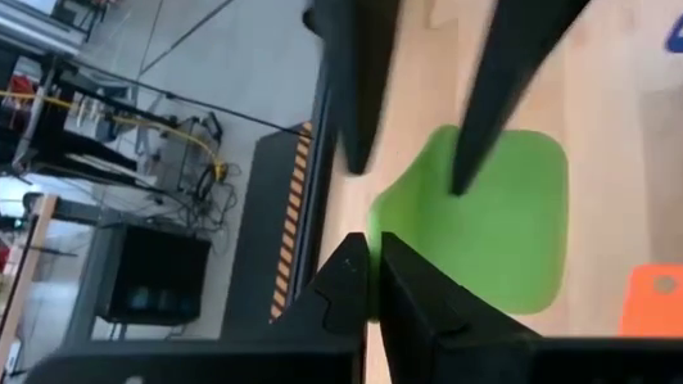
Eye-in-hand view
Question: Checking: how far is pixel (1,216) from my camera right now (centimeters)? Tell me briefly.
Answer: Measured from the camera, pixel (1,216) is 229.6 centimeters away.

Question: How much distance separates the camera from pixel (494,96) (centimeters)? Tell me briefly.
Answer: Relative to the camera, pixel (494,96) sits at a depth of 10.8 centimeters.

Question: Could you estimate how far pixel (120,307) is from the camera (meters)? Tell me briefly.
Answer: The distance from the camera to pixel (120,307) is 2.098 meters.

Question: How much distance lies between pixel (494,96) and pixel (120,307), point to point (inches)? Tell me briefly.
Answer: As the crow flies, pixel (494,96) to pixel (120,307) is 93.9 inches.

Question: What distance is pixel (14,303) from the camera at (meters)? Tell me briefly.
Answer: The camera sees pixel (14,303) at a depth of 1.958 meters.

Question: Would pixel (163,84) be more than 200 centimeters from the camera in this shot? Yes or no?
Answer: Yes.

